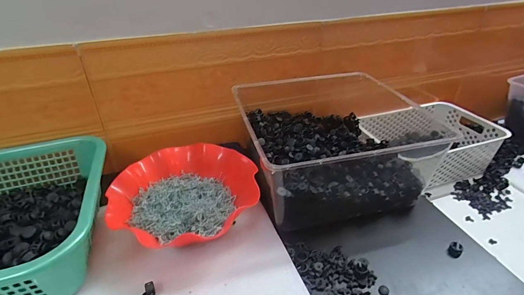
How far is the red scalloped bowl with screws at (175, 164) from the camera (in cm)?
49.7
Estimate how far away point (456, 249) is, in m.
0.441
